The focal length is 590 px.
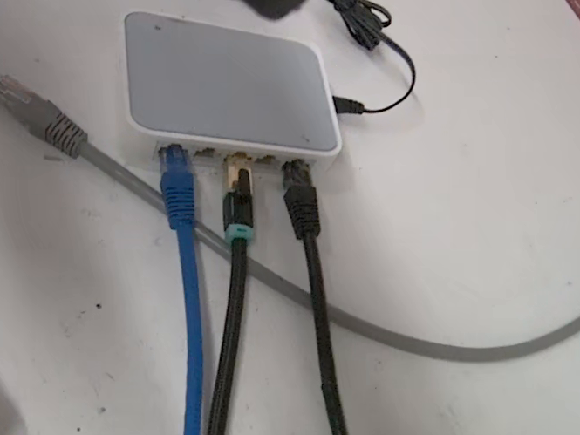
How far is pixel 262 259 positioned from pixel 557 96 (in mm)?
269

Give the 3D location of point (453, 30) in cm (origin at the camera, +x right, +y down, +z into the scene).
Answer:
(10.3, -11.0, 42.5)

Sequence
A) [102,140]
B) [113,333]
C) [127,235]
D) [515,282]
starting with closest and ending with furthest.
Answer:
[113,333], [127,235], [102,140], [515,282]

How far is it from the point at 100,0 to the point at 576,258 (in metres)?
0.292

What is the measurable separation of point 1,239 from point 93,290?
40 mm

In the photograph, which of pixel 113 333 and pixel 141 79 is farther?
pixel 141 79

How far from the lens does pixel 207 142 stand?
0.261 metres

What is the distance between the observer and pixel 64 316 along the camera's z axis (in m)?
0.215

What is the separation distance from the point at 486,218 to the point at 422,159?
1.81 inches

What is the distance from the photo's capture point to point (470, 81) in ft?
1.328

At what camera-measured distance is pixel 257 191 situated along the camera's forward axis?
28.6 centimetres

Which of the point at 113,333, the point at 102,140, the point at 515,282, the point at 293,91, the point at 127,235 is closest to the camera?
the point at 113,333

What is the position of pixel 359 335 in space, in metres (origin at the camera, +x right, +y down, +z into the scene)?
(0.030, 0.051, 0.267)

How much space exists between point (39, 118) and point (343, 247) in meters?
0.148

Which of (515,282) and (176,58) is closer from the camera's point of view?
(176,58)

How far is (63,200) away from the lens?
241mm

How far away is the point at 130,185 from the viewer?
0.835 feet

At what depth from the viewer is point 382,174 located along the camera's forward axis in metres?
0.328

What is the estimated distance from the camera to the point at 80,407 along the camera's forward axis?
20.0 cm

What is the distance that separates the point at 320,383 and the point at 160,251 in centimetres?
8.6

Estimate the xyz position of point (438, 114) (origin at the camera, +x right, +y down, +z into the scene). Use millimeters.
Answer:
(84, -53, 373)

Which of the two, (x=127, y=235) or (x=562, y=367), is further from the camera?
(x=562, y=367)

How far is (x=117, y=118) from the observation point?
10.86 inches
